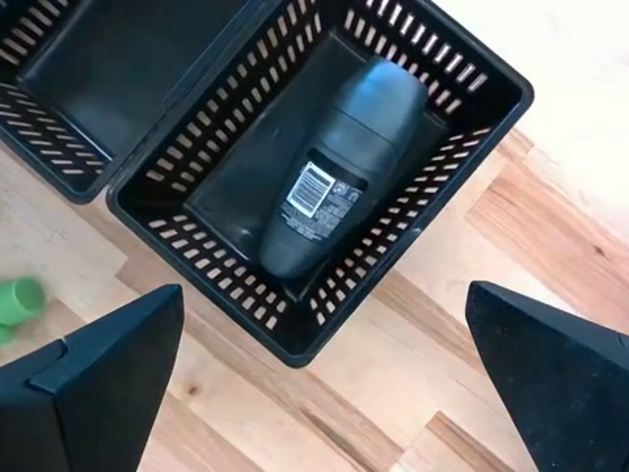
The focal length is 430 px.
1. Would the gripper still be short of the end tray at (206, 209) after advancing 0.3 metres in the direction it points?
no
2. How far is the end tray at (206, 209) displaced sideways from the gripper fingers in metres?
left by 0.061 metres
